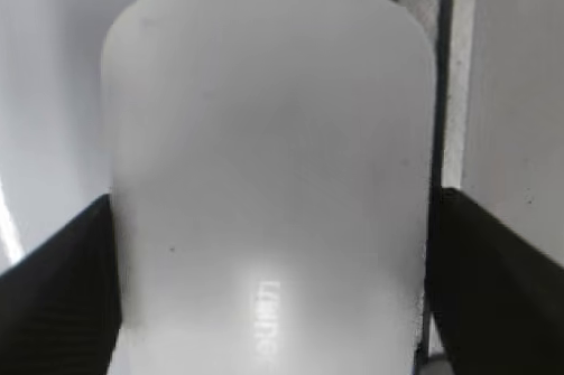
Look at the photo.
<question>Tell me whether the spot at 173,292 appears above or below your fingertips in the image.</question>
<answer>below</answer>
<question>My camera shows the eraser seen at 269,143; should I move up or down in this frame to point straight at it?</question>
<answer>up</answer>
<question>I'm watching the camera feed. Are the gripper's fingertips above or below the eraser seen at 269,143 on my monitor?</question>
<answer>below</answer>
